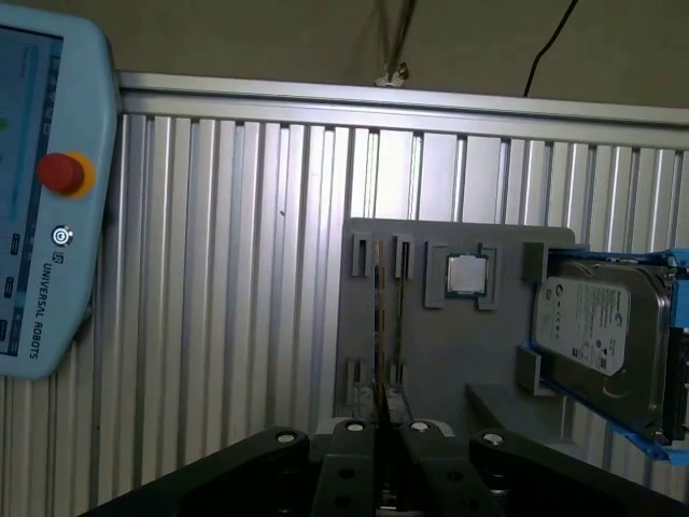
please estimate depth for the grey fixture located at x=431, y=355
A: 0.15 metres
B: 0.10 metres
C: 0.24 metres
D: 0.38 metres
D
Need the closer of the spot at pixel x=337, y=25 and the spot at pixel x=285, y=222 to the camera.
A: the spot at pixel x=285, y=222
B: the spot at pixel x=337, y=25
A
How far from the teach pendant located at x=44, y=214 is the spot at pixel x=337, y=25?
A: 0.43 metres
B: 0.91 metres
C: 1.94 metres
B
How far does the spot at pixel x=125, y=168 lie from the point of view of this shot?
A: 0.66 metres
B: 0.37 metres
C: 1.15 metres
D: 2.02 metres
B
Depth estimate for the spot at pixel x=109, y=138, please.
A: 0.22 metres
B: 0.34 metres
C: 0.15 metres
B
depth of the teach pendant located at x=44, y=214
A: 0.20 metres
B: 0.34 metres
B
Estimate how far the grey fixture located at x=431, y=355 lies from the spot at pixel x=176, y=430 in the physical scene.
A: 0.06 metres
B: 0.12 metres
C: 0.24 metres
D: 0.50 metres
C
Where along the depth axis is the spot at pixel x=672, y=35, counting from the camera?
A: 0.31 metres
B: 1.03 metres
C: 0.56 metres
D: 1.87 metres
B
